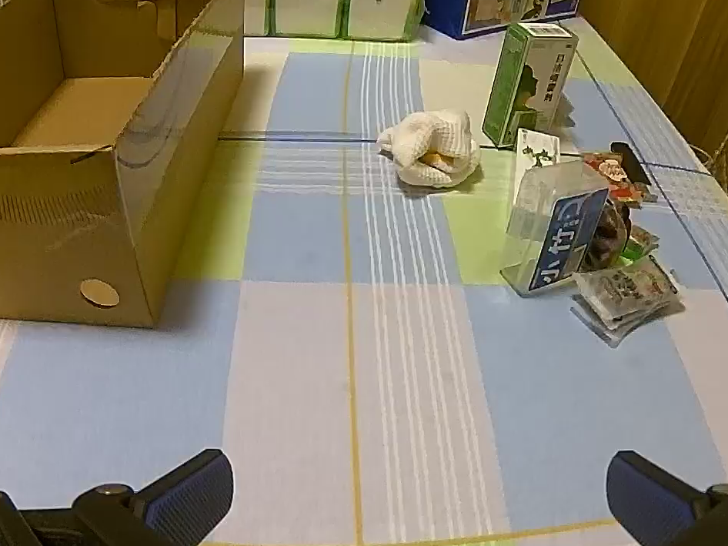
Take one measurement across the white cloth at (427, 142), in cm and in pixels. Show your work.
Actual span ≈ 5.9 cm
Edge pixels: (426, 111), (429, 186)
Span in pixels = √((429 − 426)² + (186 − 111)²) = 75 px
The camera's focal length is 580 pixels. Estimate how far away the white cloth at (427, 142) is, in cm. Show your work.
Distance = focal length × actual span ÷ span in pixels = 580 × 5.9 ÷ 75 = 45.6 cm
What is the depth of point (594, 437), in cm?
32.3
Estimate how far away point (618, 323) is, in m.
0.368
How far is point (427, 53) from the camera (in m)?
0.625
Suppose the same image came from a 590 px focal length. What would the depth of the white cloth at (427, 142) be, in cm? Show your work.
Distance = focal length × actual span ÷ span in pixels = 590 × 5.9 ÷ 75 = 46.4 cm
